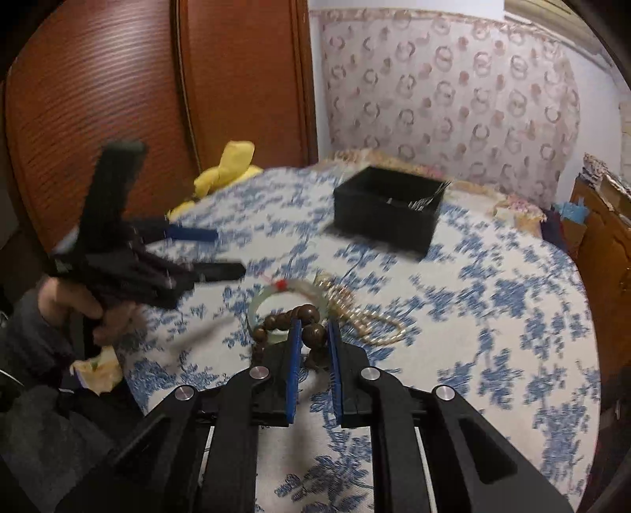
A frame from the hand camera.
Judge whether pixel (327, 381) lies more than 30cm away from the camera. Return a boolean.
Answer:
false
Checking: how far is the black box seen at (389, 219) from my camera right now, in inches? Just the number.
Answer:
10.6
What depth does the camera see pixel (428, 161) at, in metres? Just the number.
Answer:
1.818
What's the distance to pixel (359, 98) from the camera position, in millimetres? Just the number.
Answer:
1789
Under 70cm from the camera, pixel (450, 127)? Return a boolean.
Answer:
false
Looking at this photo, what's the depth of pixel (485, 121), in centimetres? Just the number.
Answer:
130.3
